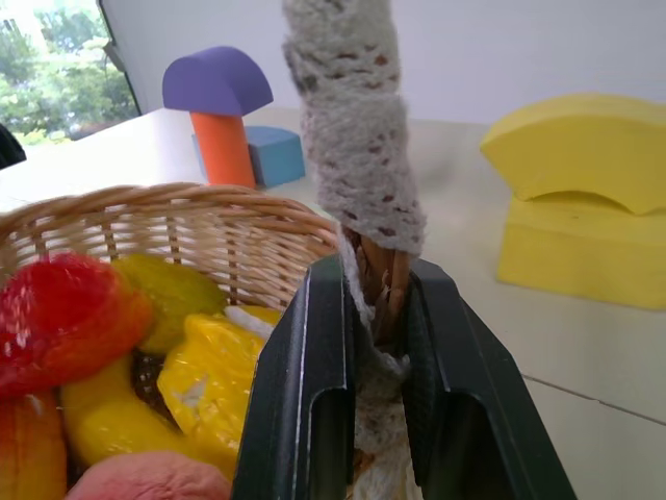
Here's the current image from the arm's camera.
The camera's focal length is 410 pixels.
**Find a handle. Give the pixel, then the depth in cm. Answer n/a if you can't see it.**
(354,155), 6.3 centimeters

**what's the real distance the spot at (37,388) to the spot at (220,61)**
roughly 28.4 centimeters

